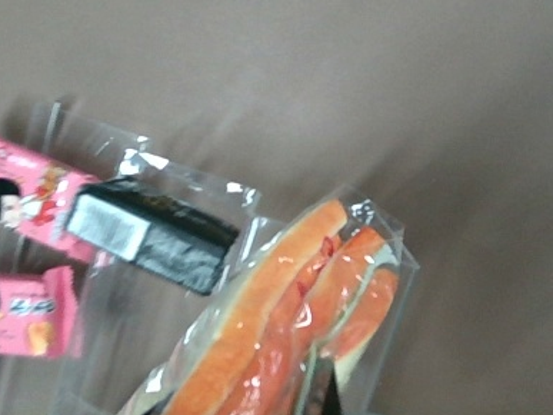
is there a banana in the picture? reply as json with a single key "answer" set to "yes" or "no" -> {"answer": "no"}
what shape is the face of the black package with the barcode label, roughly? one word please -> rectangular
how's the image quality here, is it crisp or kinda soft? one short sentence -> the image is a bit soft and blurry.
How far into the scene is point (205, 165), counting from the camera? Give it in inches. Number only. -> 15.3
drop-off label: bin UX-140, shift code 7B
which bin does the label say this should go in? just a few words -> bin UX-140
